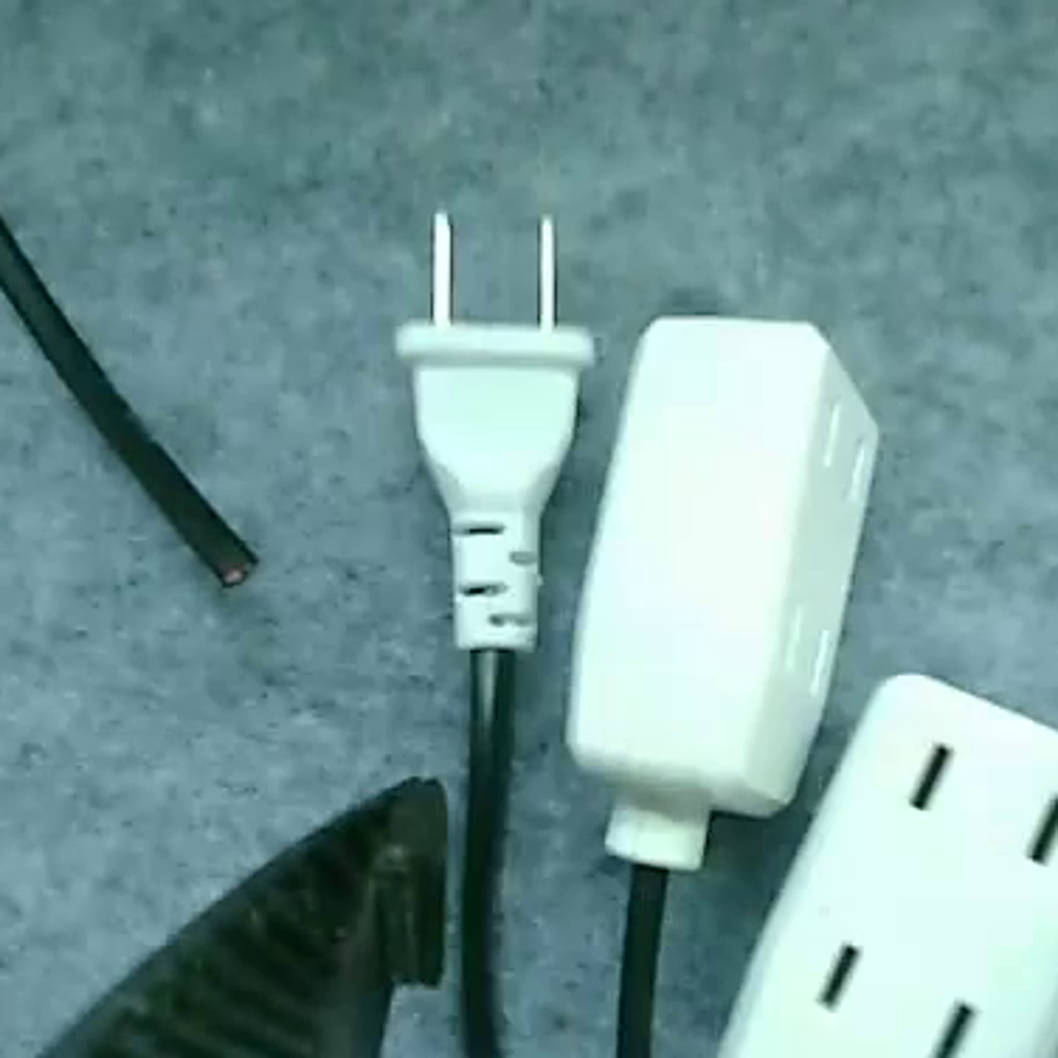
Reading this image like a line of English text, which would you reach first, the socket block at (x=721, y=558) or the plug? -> the plug
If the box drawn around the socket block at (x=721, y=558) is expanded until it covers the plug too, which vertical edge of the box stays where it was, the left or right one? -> right
